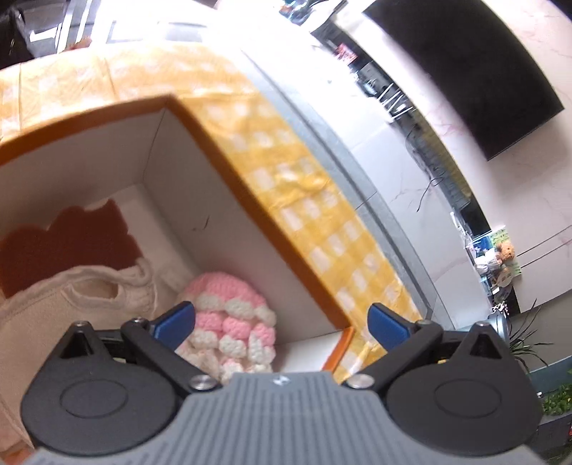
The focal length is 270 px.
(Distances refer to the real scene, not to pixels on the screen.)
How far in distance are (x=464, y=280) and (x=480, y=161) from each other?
754 mm

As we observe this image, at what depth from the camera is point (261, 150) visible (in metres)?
0.386

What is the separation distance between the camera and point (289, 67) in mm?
1492

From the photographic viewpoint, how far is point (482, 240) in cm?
141.5

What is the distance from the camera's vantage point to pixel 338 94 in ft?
4.623

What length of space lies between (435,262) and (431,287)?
0.161 metres

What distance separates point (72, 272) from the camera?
129 millimetres

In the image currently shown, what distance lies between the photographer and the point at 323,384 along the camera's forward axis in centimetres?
5.5

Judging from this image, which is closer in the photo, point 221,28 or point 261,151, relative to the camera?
point 261,151

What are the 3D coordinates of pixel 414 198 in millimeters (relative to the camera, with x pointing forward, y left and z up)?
(1402, -760, 251)

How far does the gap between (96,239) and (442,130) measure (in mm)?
1768

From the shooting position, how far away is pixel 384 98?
1.428 m

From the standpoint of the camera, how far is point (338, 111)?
4.759ft

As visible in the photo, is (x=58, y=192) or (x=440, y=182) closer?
(x=58, y=192)

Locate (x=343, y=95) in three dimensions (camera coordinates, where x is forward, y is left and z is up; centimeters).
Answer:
(139.3, -35.5, 86.6)

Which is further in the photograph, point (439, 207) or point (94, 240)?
point (439, 207)

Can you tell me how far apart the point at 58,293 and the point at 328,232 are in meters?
0.349

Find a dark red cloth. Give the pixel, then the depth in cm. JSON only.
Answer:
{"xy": [60, 246], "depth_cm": 14.5}
